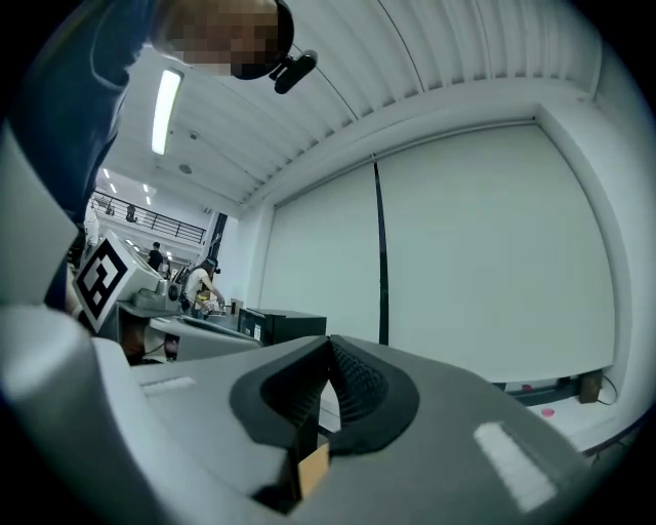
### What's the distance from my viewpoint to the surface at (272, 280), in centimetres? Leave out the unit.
208.8

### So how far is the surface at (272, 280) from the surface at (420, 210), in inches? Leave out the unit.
76.4

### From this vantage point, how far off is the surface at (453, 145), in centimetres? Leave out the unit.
94.5

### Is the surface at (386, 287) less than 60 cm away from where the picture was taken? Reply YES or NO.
NO.

